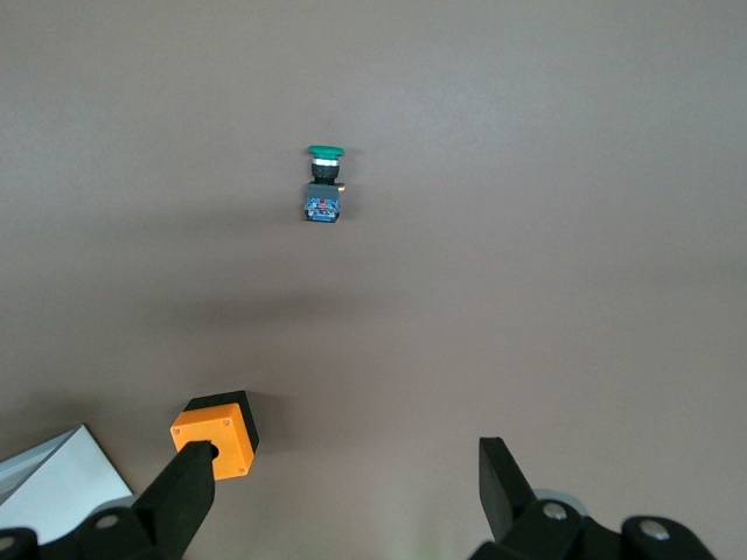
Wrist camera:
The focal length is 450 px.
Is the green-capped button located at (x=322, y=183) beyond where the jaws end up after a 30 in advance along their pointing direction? nope
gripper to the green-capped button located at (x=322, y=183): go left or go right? left
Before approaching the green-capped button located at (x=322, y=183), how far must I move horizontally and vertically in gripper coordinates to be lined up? left: 1.7 in, then up: 5.0 in
